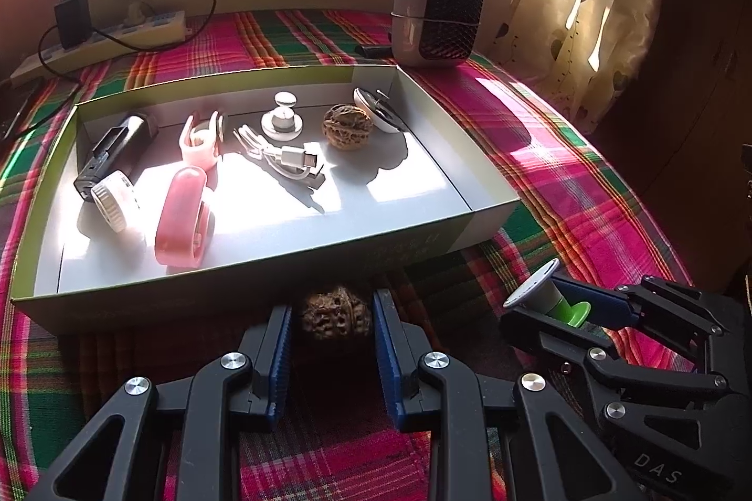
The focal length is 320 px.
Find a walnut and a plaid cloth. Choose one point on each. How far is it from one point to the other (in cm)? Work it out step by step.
Walnut: at (335, 318), depth ≈ 10.6 cm
Plaid cloth: at (569, 187), depth ≈ 23.0 cm
Gap in the image plane ≈ 21.7 cm
Depth gap = 23.0 - 10.6 = 12.4 cm
Total distance = √(gap in the image plane² + depth gap²) = √(21.7² + 12.4²) = 25.0 cm
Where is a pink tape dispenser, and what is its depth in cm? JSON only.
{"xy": [183, 218], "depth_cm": 12.9}
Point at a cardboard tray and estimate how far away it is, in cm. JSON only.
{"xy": [249, 286], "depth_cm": 11.7}
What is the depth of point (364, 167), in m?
0.199
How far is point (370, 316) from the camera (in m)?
0.113
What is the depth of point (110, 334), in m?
0.111
